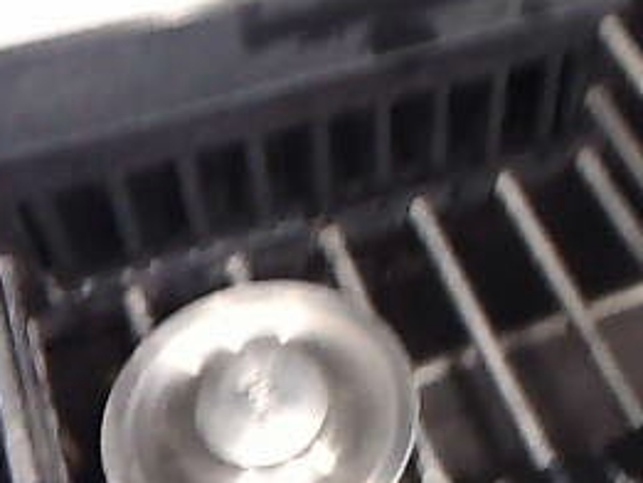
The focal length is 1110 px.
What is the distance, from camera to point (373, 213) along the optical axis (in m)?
0.379

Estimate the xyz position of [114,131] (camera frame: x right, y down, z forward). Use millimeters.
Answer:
(-55, -30, 313)

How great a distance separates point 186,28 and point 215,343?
0.303 ft

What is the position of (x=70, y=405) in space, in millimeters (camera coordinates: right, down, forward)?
(-72, 47, 351)

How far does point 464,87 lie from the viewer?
34.6 centimetres

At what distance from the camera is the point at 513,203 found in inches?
14.97

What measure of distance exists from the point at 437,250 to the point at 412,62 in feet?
0.235

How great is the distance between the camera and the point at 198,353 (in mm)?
337

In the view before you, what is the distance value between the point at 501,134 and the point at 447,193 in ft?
0.095

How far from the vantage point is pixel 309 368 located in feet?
1.072

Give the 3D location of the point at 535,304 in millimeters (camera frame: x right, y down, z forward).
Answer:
(78, 23, 404)

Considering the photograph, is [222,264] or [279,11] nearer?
[279,11]

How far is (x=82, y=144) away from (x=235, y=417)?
0.278ft

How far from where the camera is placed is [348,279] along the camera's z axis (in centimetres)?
36.5

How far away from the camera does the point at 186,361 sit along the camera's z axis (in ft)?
1.102

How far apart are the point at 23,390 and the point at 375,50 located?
0.130m

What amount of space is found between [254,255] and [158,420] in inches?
2.68

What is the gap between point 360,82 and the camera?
32.7cm

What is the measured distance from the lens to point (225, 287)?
371mm
